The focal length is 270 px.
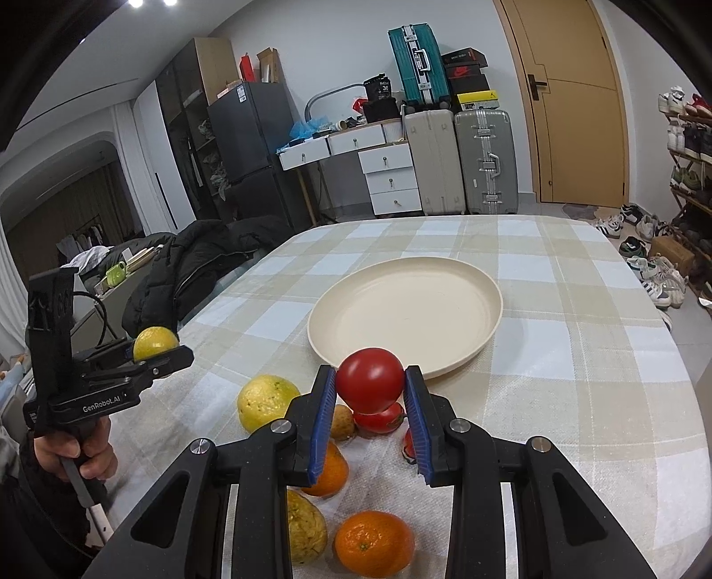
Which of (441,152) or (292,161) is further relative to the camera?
(292,161)

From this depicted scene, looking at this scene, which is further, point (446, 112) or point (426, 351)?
point (446, 112)

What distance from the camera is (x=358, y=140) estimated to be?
5.487ft

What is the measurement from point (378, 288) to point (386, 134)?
1737 millimetres

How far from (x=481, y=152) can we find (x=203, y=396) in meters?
1.836

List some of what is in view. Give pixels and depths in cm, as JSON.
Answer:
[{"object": "red tomato", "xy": [370, 385], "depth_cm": 10.7}, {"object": "cream plate", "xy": [467, 312], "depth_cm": 27.8}]

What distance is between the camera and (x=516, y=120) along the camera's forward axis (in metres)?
1.552

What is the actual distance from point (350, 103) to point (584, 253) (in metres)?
2.255

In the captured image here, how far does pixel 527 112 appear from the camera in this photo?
4.935 ft

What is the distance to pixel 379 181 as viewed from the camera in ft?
5.963

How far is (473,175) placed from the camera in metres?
1.547

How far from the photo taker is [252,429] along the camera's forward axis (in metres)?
0.173

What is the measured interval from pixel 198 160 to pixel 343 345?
3.069 m

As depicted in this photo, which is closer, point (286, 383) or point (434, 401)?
point (434, 401)

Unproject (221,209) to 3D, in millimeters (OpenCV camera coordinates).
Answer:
(-1568, -1048, 2482)

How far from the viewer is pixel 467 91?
1336mm

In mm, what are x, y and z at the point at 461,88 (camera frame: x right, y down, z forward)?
(641, -1504, 1343)

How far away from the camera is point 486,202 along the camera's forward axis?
162.6 cm
